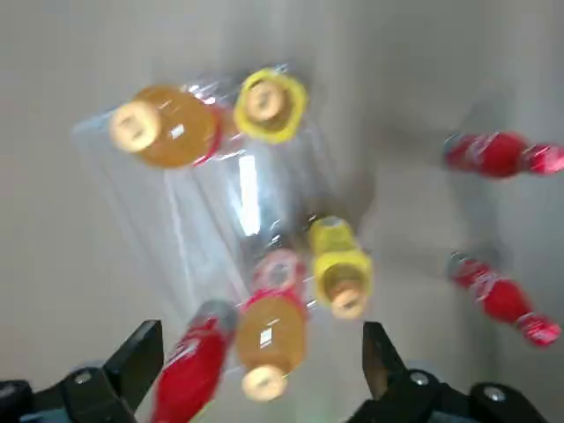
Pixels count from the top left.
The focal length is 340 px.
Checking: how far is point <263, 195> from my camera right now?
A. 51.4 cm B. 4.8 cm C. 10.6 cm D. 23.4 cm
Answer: A.
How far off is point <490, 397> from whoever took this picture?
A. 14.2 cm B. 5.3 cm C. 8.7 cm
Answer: C.
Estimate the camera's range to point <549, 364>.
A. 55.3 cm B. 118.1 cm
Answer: A.
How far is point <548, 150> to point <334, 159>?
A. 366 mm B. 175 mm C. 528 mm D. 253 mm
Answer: D.
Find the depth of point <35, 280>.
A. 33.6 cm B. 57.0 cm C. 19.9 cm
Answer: B.
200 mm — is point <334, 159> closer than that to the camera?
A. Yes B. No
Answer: B.
